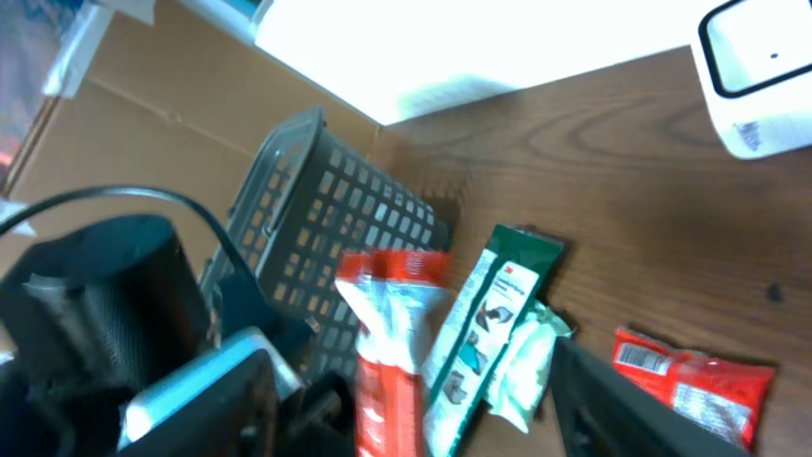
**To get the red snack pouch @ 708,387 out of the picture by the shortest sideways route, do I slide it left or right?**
Right

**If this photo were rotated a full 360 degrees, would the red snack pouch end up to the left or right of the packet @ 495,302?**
Right

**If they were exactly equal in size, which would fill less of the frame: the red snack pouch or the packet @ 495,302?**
The packet

